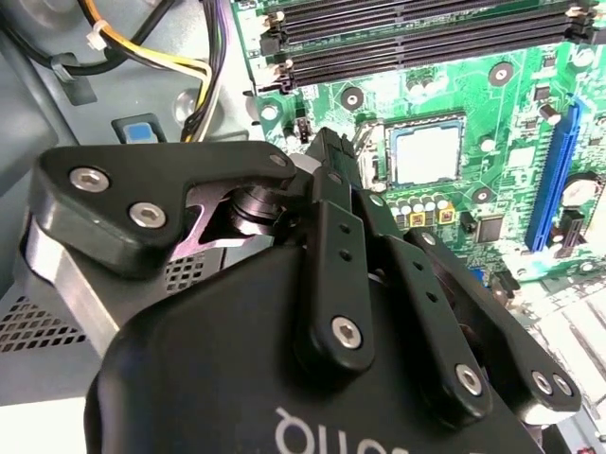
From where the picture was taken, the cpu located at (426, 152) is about 0.208m away.
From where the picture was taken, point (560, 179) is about 0.215m away.
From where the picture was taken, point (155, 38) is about 0.183m away.
